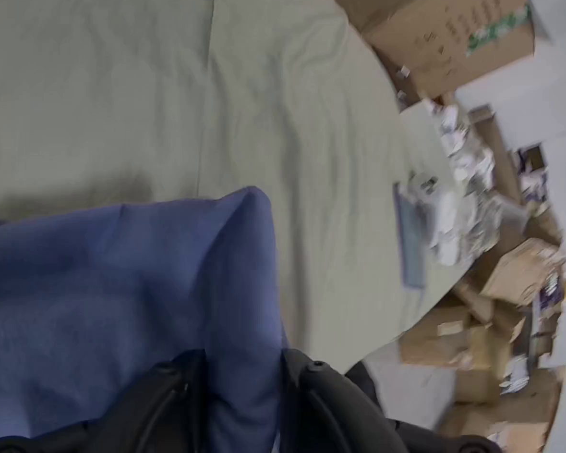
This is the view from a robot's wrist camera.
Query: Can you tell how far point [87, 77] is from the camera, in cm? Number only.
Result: 14.0
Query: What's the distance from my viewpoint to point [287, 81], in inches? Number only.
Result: 11.0
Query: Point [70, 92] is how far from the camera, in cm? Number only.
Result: 13.1
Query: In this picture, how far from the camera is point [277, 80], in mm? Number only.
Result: 269
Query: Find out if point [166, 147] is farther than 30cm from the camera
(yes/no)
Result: No.
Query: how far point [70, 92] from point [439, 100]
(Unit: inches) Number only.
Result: 45.8
